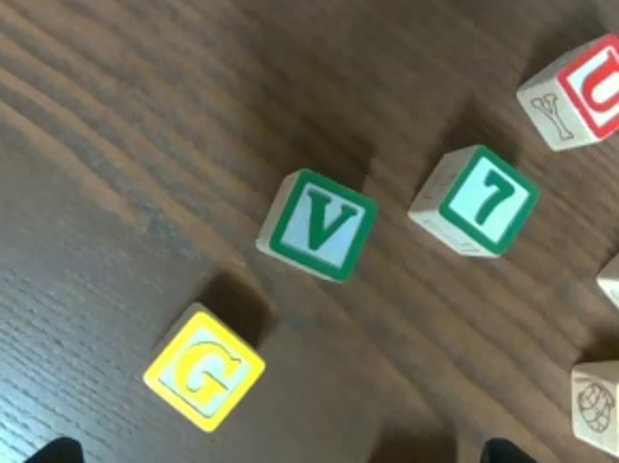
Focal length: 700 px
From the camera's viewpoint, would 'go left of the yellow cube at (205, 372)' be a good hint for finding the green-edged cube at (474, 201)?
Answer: No.
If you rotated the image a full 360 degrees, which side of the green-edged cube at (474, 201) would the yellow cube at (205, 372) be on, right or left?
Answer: Left.
